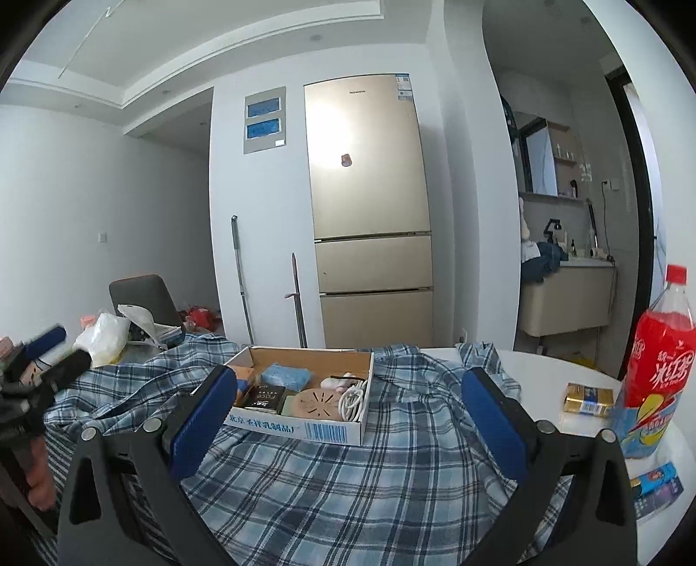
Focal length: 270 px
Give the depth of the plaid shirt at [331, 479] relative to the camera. Somewhere near 22.5cm.
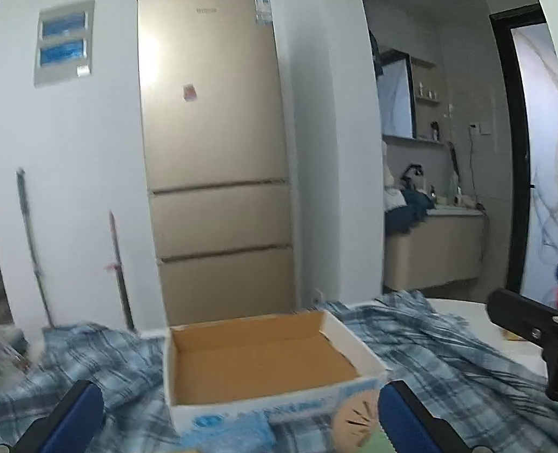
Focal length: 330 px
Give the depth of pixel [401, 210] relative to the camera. Somewhere near 150.8cm.
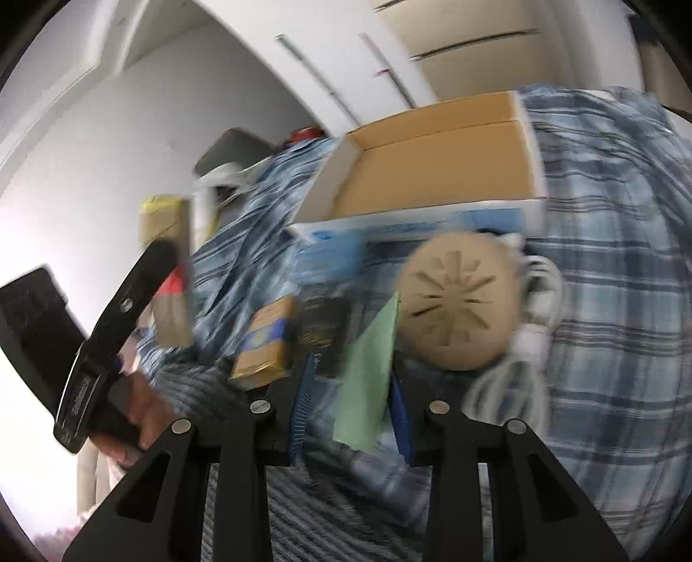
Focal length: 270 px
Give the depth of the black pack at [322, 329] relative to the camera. Somewhere near 19.3cm.
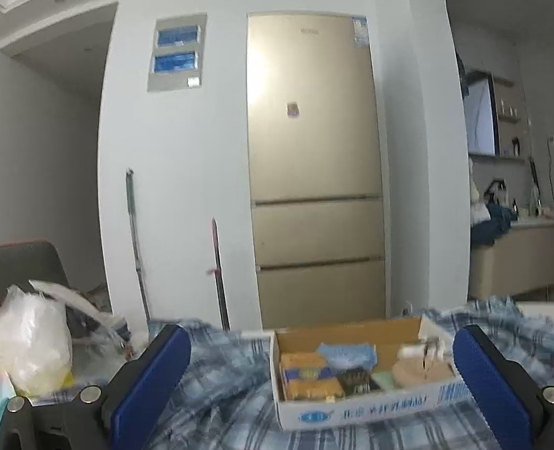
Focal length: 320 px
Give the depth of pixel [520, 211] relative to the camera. Somewhere near 170.5cm.
